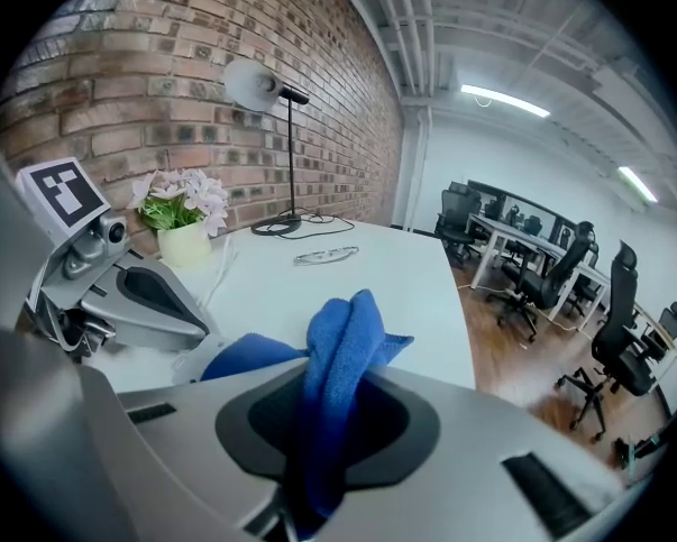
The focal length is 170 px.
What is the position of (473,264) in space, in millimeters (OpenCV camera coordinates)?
(2295, -120, 2460)

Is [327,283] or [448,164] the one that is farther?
[448,164]

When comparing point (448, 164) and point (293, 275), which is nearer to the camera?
point (293, 275)

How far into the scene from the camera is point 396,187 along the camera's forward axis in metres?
3.262

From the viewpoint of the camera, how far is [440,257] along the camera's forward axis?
0.412m

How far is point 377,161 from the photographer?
1.657 m

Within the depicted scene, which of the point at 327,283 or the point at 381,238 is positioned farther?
the point at 381,238

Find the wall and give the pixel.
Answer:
(200,77)

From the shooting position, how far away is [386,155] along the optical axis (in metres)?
1.948

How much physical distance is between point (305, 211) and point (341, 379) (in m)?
0.825

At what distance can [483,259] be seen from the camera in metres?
1.577

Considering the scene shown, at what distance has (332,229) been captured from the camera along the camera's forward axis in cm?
54.7

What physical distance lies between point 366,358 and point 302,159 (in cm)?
81.0

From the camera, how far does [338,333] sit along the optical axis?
0.312 feet

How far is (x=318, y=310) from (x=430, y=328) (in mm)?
145

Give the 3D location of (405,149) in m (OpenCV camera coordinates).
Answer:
(1.371, -2.444, 2.877)

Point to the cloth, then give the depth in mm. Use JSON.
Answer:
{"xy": [340, 336], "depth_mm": 94}

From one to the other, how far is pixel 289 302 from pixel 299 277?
0.207 feet

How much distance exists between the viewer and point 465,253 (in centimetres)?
263.7
